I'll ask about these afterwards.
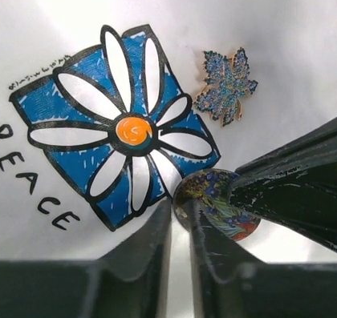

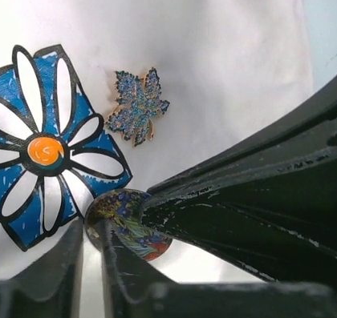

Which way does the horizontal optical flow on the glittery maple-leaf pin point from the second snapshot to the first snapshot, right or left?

Right.

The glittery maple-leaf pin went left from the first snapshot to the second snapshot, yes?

Yes.

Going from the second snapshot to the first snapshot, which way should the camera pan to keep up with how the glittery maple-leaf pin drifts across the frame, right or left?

Right.

